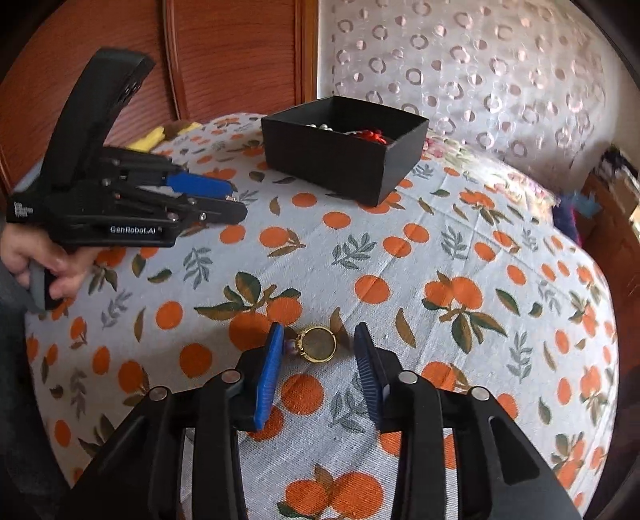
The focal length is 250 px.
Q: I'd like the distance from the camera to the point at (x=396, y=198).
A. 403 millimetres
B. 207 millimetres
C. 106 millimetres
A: B
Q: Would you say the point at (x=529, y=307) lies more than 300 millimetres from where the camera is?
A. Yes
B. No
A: B
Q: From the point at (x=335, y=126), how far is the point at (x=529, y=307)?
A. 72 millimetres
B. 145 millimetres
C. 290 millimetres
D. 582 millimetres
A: C
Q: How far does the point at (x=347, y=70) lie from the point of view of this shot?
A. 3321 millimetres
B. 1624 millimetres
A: B
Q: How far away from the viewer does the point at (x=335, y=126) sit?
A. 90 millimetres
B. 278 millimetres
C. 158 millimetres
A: B
